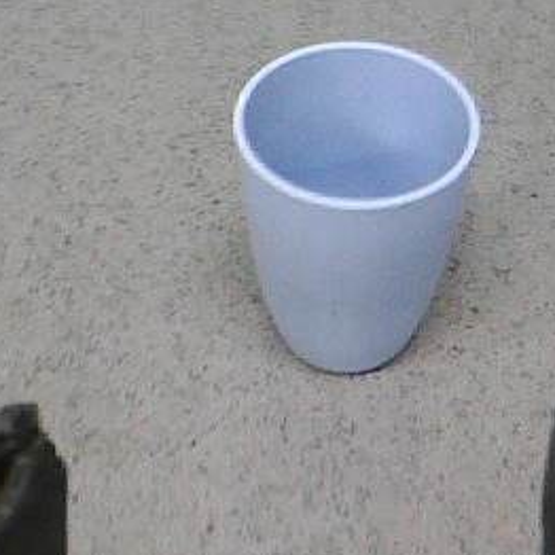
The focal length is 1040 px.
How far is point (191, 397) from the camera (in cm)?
38.4
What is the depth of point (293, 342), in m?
0.385
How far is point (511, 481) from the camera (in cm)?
36.2
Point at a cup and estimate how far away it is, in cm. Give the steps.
Pixel: (356, 130)
Edge pixels: (346, 43), (389, 362)
Apparent size = √((389 − 346)² + (362 − 43)²) = 322 px
Real size ≈ 11.7 cm
Depth = focal length × real size / apparent size = 1040 × 11.7 / 322 = 37.8 cm
